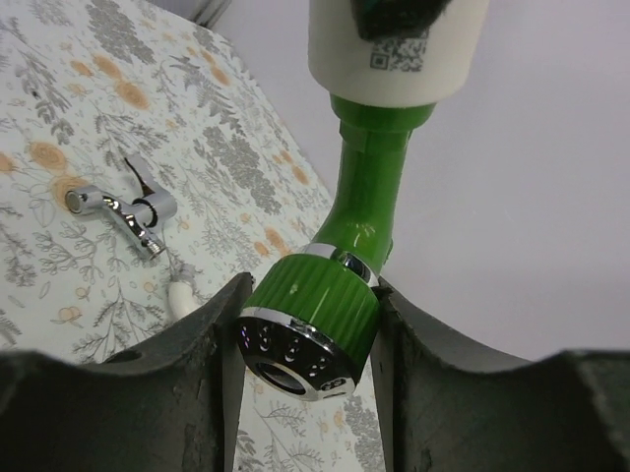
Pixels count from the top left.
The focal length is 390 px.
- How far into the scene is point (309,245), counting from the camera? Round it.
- It's roughly 12 centimeters from the lens.
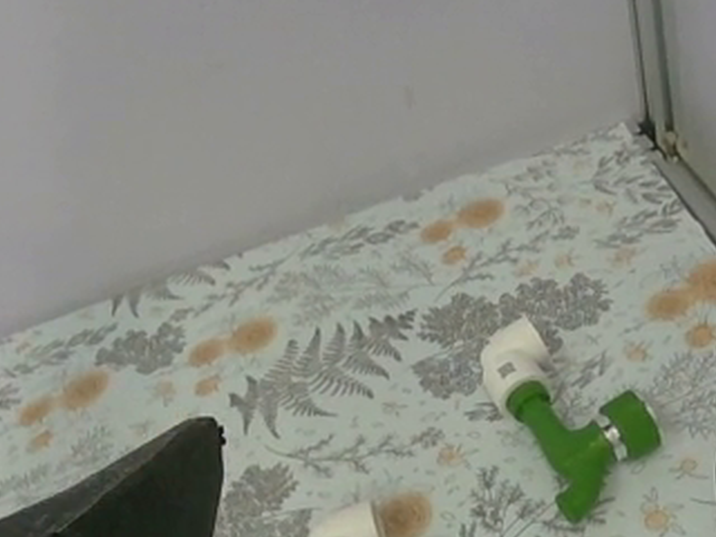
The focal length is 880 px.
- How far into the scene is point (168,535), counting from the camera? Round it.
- It's roughly 13 centimeters from the lens.
